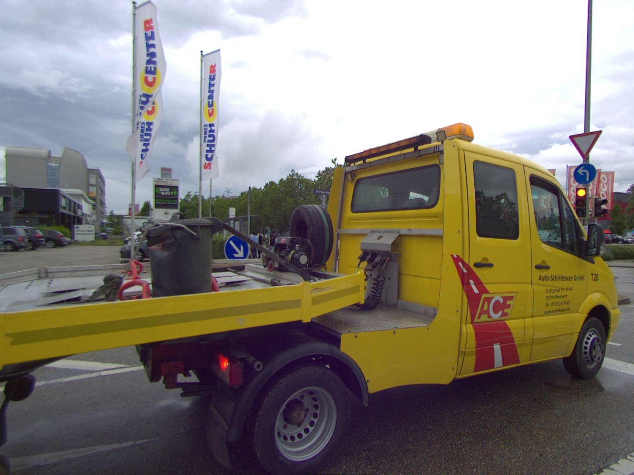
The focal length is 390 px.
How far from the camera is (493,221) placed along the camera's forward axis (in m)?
3.49

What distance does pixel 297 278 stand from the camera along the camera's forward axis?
2.82 m

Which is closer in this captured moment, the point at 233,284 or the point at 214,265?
the point at 233,284

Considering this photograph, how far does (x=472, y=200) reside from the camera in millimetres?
3193

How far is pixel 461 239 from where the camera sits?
124 inches

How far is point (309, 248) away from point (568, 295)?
281 centimetres

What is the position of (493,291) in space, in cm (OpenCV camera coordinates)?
(152, 46, 331)

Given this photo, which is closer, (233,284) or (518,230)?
(233,284)

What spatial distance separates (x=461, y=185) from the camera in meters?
3.17

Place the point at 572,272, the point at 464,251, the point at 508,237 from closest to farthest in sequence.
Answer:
the point at 464,251
the point at 508,237
the point at 572,272

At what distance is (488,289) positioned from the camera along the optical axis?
3272mm

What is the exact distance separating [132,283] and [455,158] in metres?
2.59

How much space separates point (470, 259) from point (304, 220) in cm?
144

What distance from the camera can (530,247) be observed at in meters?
3.62

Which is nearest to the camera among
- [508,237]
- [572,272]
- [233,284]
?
[233,284]

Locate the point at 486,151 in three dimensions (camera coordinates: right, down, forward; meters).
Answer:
(1.51, -0.73, 3.41)

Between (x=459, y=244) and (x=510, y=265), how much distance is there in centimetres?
69

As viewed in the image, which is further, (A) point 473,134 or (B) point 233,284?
(A) point 473,134

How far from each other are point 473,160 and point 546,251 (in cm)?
134

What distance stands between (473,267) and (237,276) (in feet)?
6.25

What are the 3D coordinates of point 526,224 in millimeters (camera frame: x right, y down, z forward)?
(1975, -115, 3598)

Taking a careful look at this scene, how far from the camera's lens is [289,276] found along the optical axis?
3008 millimetres

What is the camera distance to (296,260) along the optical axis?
11.9 ft
